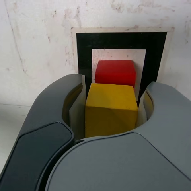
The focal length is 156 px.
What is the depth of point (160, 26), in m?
0.16
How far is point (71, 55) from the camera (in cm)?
19.2
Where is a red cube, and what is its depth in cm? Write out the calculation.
Pixel: (115, 73)
Edge pixels: (96, 68), (135, 75)
Size in pixels = √((135 - 96)² + (75 - 68)²) = 40 px
Real size ≈ 4.1 cm
Distance = focal length · real size / size in pixels = 156 · 4.1 / 40 = 16.0 cm
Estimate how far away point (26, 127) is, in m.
0.07
